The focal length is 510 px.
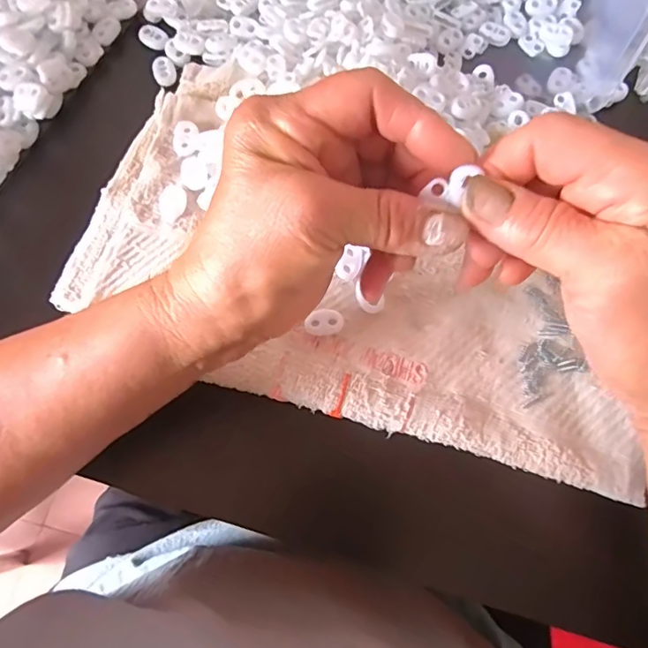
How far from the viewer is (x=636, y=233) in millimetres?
161

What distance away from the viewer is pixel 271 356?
0.286m

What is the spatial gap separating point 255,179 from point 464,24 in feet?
0.868

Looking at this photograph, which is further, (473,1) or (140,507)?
(140,507)

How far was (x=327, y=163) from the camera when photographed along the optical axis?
0.198 meters

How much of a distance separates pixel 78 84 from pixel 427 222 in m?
0.284

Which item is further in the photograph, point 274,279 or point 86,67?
point 86,67

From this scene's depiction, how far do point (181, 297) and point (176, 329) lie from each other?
13 mm

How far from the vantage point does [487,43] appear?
0.355m

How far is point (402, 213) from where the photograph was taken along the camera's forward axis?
192 mm

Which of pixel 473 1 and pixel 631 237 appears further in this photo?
pixel 473 1

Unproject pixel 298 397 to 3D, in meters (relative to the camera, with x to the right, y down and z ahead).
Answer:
(-0.014, 0.041, 0.278)

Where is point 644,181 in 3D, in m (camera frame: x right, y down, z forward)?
(0.102, -0.045, 0.161)

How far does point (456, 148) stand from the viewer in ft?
0.636

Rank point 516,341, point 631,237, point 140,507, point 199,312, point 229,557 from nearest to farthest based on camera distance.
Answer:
point 631,237
point 199,312
point 516,341
point 229,557
point 140,507

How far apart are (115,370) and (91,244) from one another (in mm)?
136

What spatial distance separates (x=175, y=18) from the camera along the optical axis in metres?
0.361

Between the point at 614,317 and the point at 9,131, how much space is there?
36.1 cm

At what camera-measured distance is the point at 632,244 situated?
6.29 inches

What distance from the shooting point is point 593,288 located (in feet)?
0.555

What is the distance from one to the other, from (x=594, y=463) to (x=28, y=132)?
39.5 centimetres

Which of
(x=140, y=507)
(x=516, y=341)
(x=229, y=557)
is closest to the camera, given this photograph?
(x=516, y=341)

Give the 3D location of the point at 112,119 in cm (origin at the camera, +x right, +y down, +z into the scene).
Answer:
(-15.6, -15.1, 37.3)
